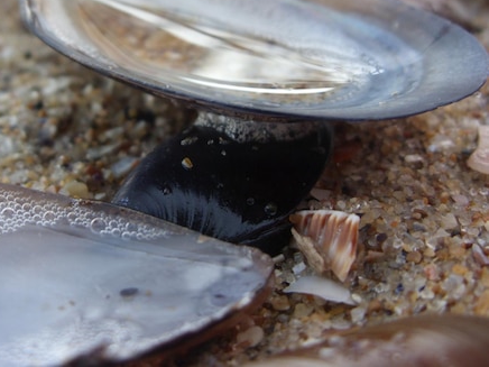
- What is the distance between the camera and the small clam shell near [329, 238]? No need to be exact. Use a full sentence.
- The z-distance from the camera to the small clam shell near [329, 238] is 10 centimetres.
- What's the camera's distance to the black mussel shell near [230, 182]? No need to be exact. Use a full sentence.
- Seen from the camera, the black mussel shell near [230, 182] lies at a depth of 10 centimetres.
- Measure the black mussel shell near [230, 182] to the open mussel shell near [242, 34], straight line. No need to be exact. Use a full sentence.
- Measured in 3D, the distance from the black mussel shell near [230, 182] to the open mussel shell near [242, 34] is 3 centimetres.
